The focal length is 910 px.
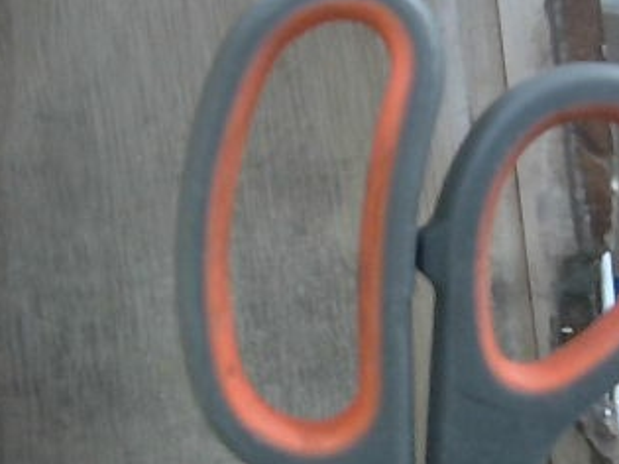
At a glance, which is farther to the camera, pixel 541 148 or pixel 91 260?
pixel 91 260

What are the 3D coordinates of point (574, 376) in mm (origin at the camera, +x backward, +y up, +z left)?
(-132, -21, -39)

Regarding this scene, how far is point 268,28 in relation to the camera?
0.134 meters

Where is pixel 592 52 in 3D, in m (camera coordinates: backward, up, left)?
(-0.174, 0.034, -0.054)

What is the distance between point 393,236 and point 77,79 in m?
0.125

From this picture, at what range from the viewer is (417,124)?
0.427 ft

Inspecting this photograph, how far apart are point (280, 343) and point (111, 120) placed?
0.228 feet

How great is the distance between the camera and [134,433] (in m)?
0.228

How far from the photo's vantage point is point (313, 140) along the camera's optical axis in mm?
231

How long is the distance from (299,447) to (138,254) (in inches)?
4.19

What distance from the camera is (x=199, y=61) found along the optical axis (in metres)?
0.229

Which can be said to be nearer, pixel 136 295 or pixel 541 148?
pixel 541 148

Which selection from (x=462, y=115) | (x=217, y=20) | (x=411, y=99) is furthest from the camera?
(x=217, y=20)

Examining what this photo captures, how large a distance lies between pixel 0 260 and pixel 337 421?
4.81 inches

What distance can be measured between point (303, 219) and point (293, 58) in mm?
40

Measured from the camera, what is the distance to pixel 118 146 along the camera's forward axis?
228mm

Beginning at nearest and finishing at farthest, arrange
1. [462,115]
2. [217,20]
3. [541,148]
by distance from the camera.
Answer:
[541,148], [462,115], [217,20]

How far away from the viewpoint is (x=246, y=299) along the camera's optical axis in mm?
231

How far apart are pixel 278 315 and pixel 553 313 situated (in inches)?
2.82

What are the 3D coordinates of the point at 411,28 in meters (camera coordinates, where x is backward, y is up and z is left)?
(-0.131, 0.029, -0.015)

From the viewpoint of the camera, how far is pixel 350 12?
0.133 m

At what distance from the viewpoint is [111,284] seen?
22.7 centimetres
